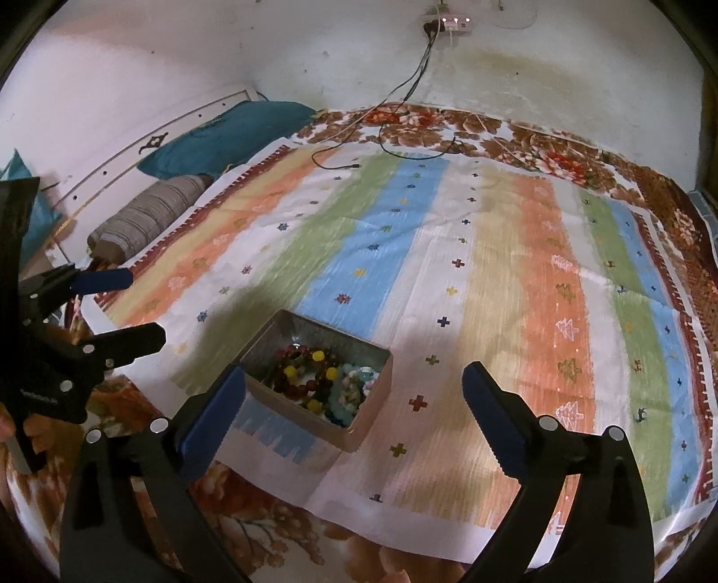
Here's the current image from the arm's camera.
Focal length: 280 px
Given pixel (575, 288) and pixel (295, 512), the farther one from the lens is pixel (575, 288).
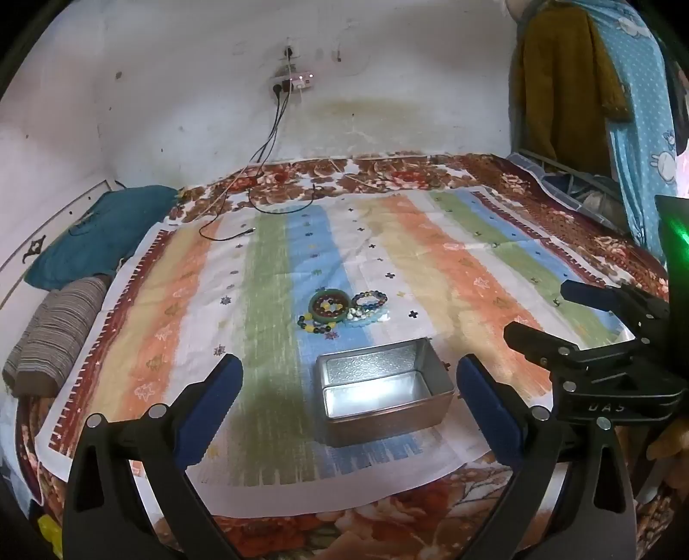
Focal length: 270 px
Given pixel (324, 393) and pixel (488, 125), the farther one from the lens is pixel (488, 125).
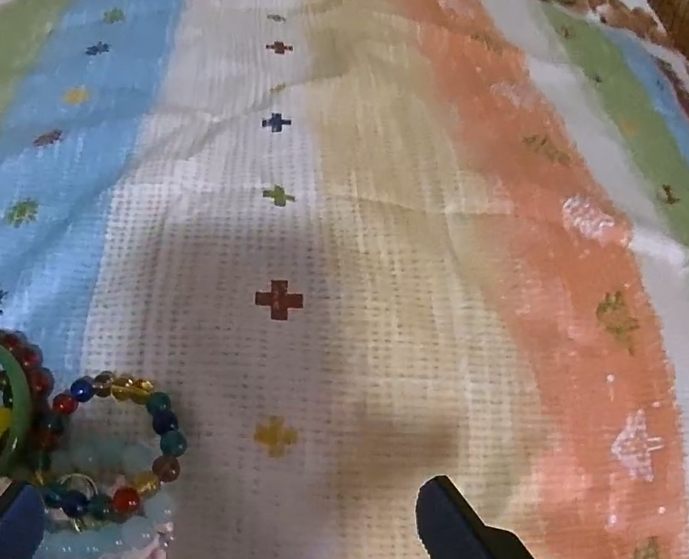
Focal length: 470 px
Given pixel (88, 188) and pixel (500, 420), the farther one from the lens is pixel (88, 188).
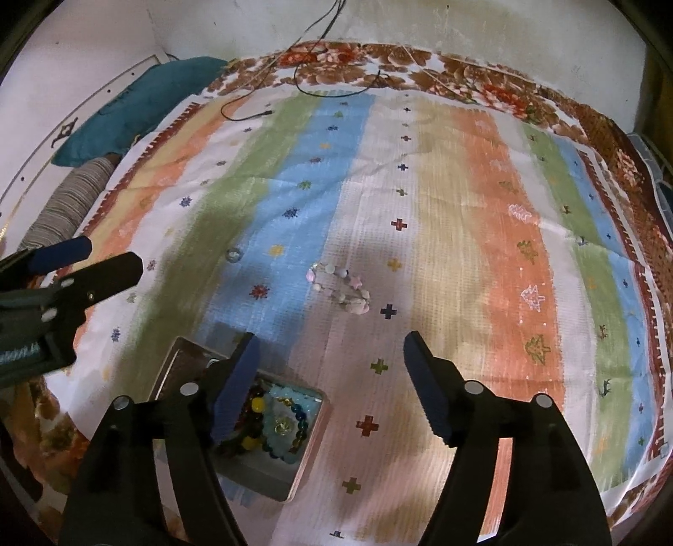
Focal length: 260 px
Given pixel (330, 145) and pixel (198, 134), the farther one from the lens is pixel (198, 134).
